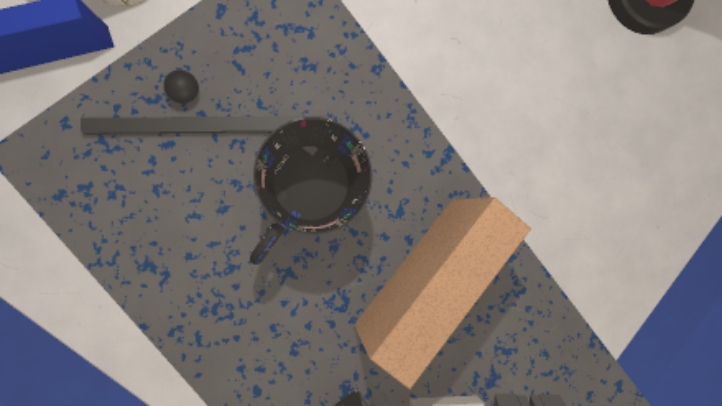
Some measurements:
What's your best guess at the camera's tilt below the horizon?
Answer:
83°
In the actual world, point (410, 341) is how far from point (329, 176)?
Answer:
17.0 cm
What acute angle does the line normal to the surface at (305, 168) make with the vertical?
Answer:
0°
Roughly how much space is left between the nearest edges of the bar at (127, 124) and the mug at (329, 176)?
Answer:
1.3 cm
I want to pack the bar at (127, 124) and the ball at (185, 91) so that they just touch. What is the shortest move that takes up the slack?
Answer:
1.1 cm
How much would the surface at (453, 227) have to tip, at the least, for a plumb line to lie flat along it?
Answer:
0°
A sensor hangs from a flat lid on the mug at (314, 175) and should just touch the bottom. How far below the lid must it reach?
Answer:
9.3 cm
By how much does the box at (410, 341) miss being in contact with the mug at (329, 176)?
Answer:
7.2 cm
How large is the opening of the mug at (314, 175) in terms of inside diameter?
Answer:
8.3 cm
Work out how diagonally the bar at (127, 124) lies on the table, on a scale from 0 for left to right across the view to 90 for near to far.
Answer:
2°
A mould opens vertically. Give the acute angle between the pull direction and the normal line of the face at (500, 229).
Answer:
0°
